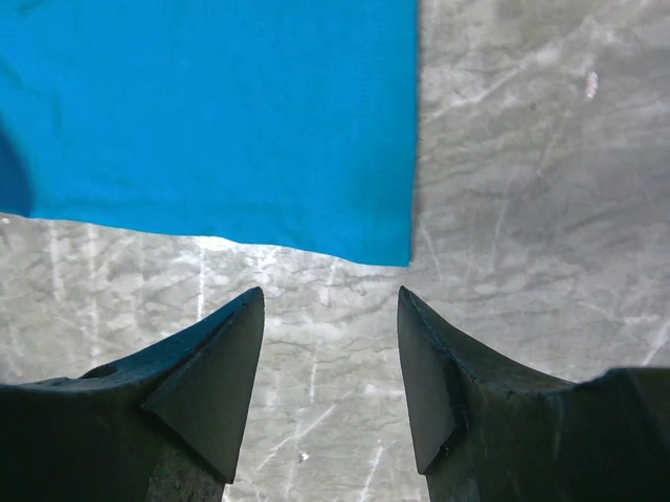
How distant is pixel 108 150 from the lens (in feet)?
0.721

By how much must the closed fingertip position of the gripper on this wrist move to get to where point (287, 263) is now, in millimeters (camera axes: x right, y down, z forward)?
(-24, -11, 70)

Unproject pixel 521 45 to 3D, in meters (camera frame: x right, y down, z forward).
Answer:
(0.068, -0.078, 0.156)

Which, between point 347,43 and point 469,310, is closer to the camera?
point 347,43

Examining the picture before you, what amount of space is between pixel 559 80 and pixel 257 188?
141 mm

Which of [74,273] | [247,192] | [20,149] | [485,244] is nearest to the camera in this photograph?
[485,244]

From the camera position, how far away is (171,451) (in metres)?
0.072

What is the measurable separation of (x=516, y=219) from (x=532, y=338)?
0.062m

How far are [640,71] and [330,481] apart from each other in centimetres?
28.2

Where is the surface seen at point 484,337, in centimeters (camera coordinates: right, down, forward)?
(7.1, 4.4, 20.7)

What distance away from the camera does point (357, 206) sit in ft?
0.645

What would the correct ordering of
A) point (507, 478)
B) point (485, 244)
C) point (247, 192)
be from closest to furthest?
1. point (507, 478)
2. point (485, 244)
3. point (247, 192)

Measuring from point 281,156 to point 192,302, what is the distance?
110mm

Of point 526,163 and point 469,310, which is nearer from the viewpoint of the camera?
point 526,163

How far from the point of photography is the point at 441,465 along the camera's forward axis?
0.082m

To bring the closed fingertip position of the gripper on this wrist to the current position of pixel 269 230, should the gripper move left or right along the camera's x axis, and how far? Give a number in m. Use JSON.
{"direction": "left", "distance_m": 0.033}

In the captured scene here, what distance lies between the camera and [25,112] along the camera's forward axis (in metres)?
0.223

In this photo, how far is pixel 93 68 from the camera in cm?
20.4

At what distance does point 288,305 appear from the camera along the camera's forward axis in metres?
0.229

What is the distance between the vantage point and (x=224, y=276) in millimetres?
233

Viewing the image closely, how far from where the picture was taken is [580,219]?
0.174 m

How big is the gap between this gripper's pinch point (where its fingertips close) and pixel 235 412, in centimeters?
5.2

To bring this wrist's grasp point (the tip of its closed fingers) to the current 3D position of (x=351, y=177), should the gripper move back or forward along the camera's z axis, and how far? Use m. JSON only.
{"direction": "forward", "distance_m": 0.043}

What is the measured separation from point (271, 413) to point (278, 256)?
113 mm

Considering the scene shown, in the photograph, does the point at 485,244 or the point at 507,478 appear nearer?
the point at 507,478

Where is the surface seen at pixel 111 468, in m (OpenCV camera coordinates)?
(-0.033, 0.031, 0.058)

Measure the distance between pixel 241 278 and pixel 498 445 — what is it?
0.191m
